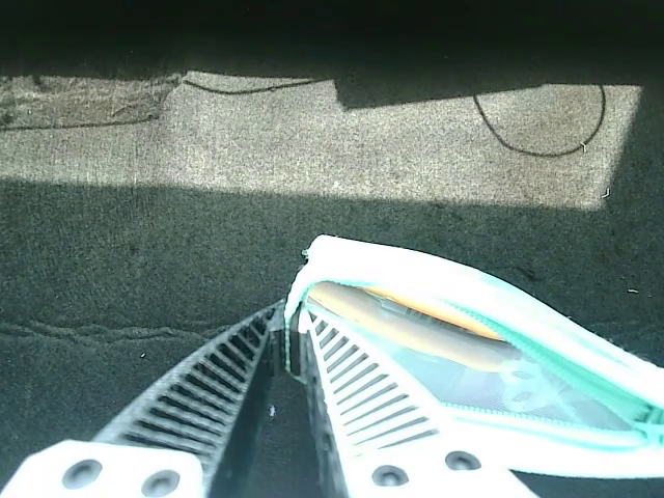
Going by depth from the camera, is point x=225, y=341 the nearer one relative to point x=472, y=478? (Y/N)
N.
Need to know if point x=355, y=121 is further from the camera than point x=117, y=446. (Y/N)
Y.
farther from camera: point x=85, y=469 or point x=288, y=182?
Point x=288, y=182.
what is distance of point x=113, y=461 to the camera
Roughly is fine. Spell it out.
Seven centimetres.
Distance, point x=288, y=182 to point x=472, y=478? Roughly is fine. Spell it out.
Eighteen centimetres.
